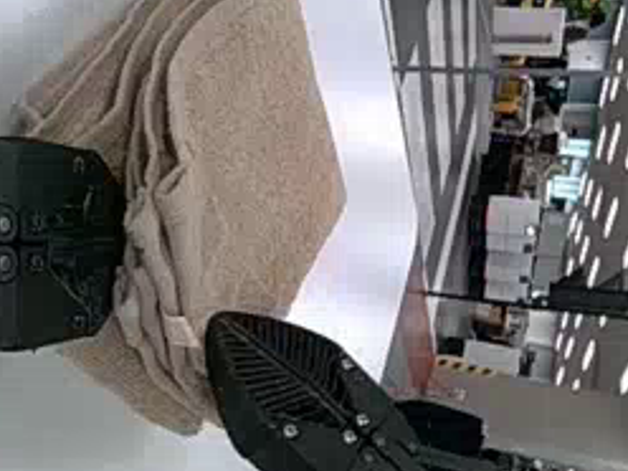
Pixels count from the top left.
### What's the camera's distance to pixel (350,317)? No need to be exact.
600 mm

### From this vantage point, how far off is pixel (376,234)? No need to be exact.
655 mm

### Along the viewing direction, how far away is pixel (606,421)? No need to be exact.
5168 mm

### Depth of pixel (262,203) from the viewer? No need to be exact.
279 mm

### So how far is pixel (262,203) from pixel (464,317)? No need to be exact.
7220 mm

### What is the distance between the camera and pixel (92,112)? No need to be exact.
203 mm

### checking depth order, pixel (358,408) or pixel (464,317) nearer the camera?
pixel (358,408)

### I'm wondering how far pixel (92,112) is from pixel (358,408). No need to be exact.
153 mm

